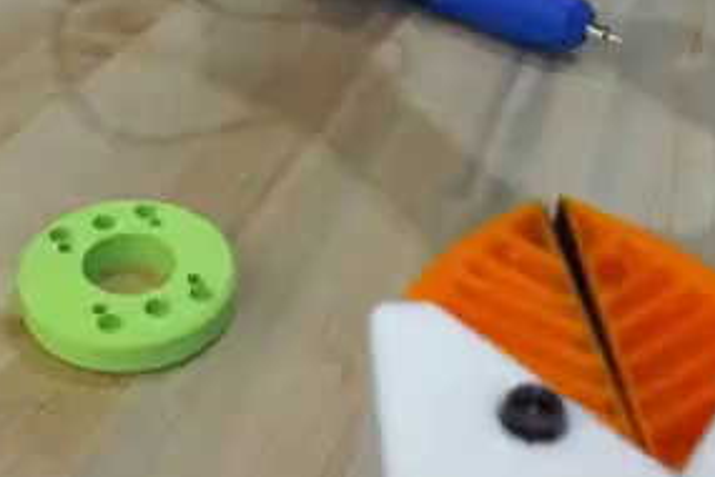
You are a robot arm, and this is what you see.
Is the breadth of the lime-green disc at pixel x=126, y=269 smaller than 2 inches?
no
